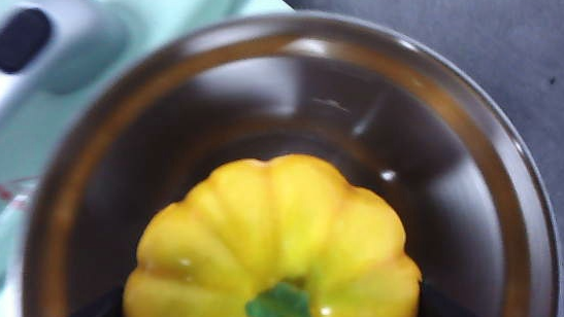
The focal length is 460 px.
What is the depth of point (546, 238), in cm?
12.7
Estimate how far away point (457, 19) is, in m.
0.279
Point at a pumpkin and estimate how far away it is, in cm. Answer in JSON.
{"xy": [275, 291], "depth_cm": 9.7}
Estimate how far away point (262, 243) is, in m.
0.101
